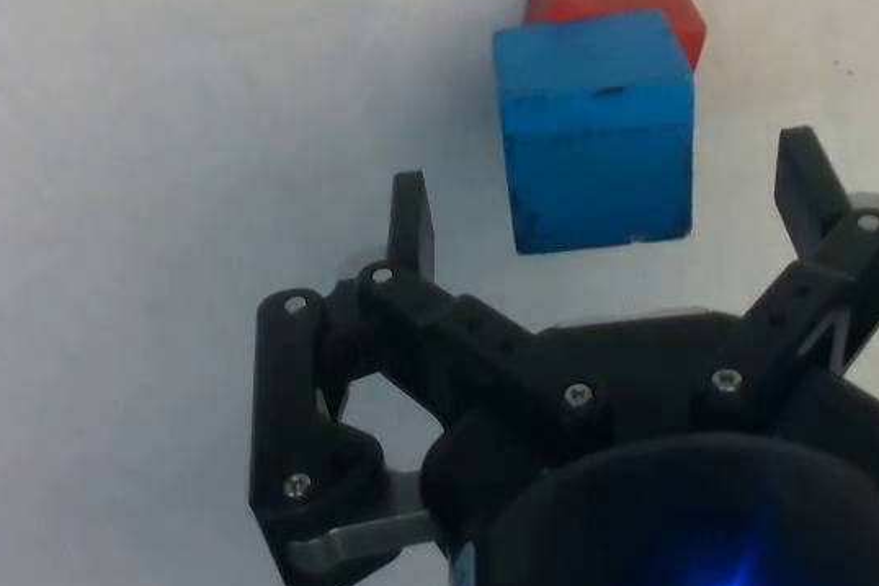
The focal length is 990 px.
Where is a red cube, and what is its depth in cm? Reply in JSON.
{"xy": [613, 0], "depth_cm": 29.5}
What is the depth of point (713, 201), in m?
0.379
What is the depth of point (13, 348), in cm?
41.1
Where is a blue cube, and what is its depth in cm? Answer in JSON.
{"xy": [597, 129], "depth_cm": 24.8}
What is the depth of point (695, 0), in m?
0.335
